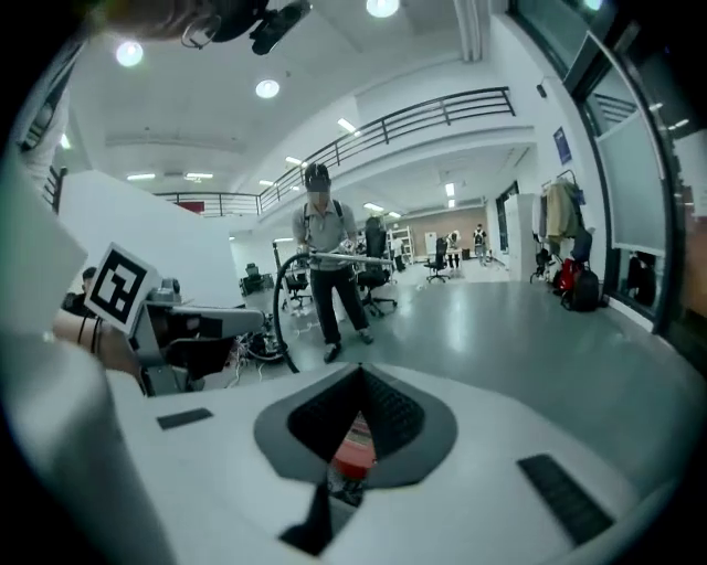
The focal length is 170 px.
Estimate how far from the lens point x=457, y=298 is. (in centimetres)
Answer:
From the lens, point x=457, y=298 is about 220.9cm away.
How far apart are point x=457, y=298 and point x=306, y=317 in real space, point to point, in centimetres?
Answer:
The distance of point x=457, y=298 from point x=306, y=317 is about 231.5cm.
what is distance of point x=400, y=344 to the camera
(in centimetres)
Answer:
Point x=400, y=344 has a depth from the camera of 140.5cm.
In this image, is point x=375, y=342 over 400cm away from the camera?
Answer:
Nope
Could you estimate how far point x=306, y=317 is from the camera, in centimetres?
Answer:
Seen from the camera, point x=306, y=317 lies at a depth of 251.9cm.
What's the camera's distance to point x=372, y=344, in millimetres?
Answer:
Measured from the camera, point x=372, y=344 is 1480mm away.
